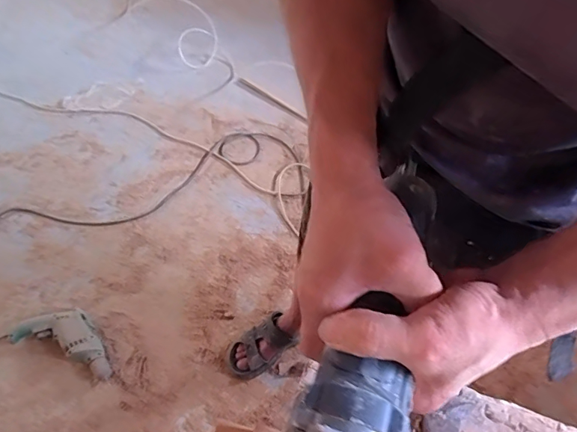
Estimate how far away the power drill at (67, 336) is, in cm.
114.4
